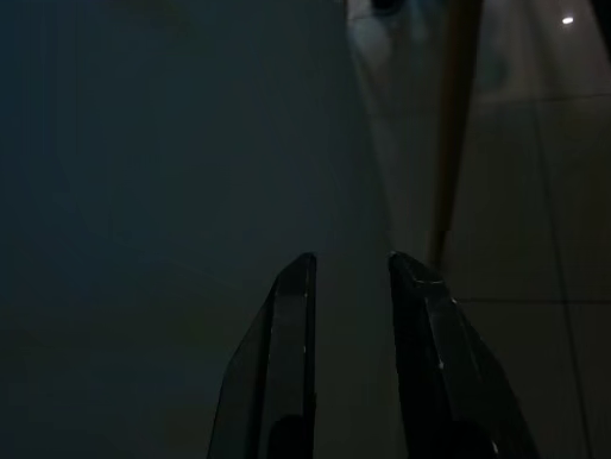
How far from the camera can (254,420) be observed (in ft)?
0.226

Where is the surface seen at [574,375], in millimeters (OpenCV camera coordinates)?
(455, 246, 801)

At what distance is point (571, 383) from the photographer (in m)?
0.796

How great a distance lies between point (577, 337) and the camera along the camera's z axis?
83.1cm

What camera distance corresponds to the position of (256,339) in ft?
0.270

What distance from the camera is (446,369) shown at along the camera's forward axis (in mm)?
72

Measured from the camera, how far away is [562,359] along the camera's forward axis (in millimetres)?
818

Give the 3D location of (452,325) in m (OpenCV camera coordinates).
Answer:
(0.025, 0.016, 0.081)

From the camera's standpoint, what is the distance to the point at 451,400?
0.223ft

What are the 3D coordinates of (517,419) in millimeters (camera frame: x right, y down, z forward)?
(31, 27, 69)

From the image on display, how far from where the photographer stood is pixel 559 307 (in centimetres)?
86.4

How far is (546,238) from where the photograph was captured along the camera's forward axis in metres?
0.940
